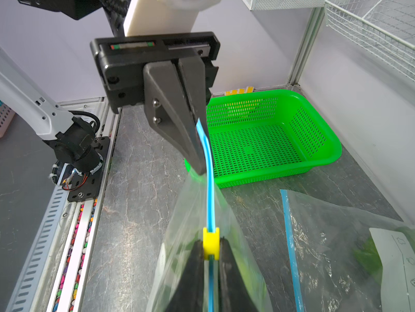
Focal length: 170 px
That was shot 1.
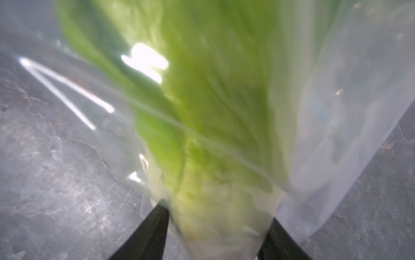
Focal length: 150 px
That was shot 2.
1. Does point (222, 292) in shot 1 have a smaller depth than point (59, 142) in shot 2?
yes
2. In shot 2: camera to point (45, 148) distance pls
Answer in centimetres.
10.5
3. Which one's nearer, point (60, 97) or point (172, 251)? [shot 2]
point (60, 97)
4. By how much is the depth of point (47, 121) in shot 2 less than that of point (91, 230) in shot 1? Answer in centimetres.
30.3
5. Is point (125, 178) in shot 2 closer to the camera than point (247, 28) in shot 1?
yes
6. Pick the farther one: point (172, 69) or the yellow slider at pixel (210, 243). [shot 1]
point (172, 69)
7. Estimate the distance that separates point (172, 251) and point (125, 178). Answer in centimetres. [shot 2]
7.6
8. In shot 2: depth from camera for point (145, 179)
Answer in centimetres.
12.4
